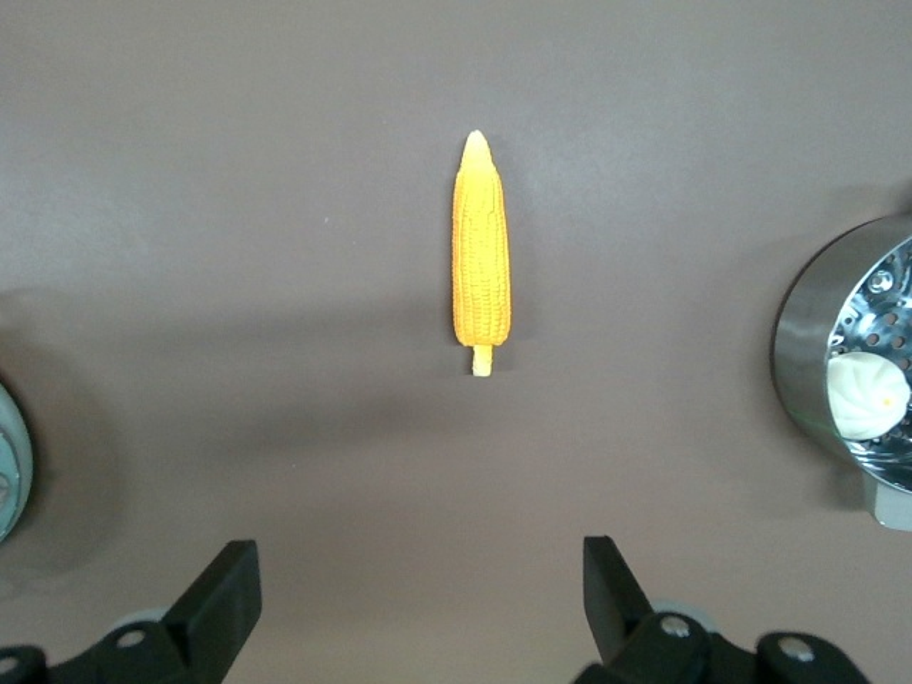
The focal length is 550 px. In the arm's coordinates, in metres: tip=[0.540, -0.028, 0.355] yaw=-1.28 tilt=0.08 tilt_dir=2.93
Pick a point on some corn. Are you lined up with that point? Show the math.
Corn: pixel (479, 217)
Spot straight below the gripper: (458, 337)
Offset right in the image ≈ 0.019 m
Offset up in the image ≈ 0.107 m
Image right, in the arm's axes = (cos(yaw), sin(yaw)) = (cos(-1.28), sin(-1.28)) = (0.287, -0.958)
Image up, in the arm's axes = (-sin(yaw), cos(yaw)) = (0.958, 0.287)
Move = offset right * image right + offset up * image up = 0.019 * (0.287, -0.958) + 0.107 * (0.958, 0.287) = (0.108, 0.013) m
New position = tip + move = (0.540, -0.028) + (0.108, 0.013) = (0.648, -0.015) m
Distance to move = sqrt(0.108^2 + 0.013^2) = 0.109 m
Lined up (within 0.02 m)? 0.109 >= 0.02, so no
